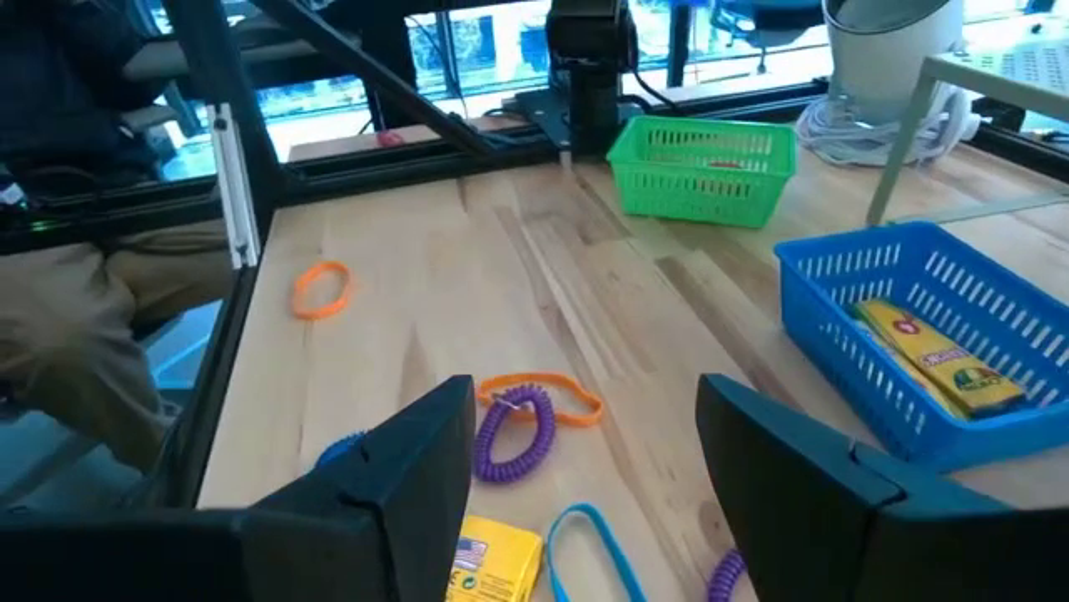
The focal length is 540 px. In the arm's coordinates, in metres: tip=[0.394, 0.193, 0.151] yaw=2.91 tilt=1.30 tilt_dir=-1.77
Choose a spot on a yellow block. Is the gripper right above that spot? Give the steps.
Yellow block: at (493, 566)
Spot straight below the gripper: below the image
Error right in the image: about -0.051 m
Error up in the image: about 0.042 m
Image right, in the arm's axes = (cos(yaw), sin(yaw)) = (cos(2.91), sin(2.91)) = (-0.973, 0.230)
Image up, in the arm's axes = (-sin(yaw), cos(yaw)) = (-0.230, -0.973)
Move = error right * image right + error up * image up = -0.051 * (-0.973, 0.230) + 0.042 * (-0.230, -0.973) = (0.040, -0.053) m
Goal = tip + move = (0.394, 0.193) + (0.040, -0.053) = (0.434, 0.140) m
Length of the move = sqrt(0.040^2 + (-0.053)^2) = 0.066 m
Lined up (within 0.02 m)? 0.066 >= 0.02, so no
